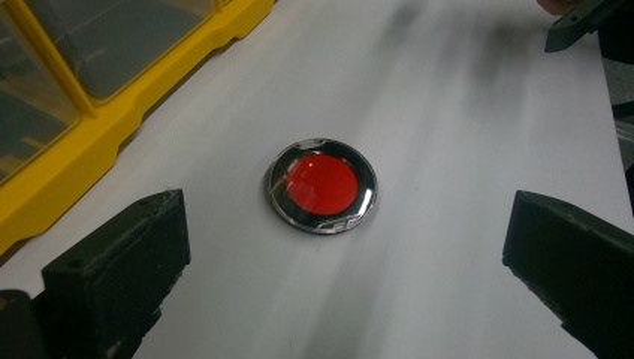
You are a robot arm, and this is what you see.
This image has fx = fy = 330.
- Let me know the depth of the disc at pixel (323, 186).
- 18.7 centimetres or so.
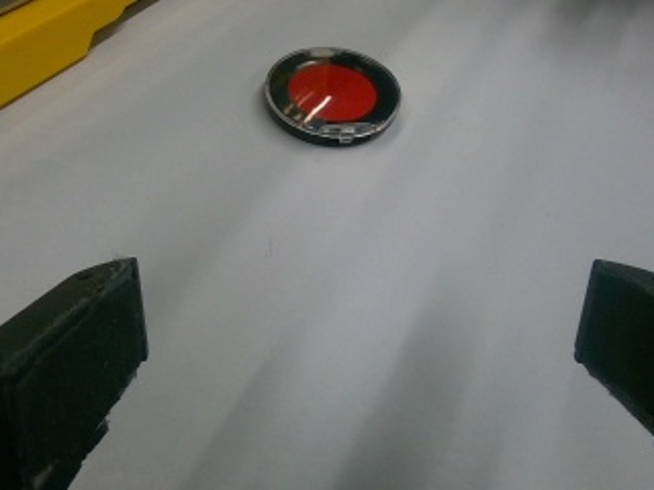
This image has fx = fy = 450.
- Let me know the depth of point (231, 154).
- 18.9 centimetres or so.
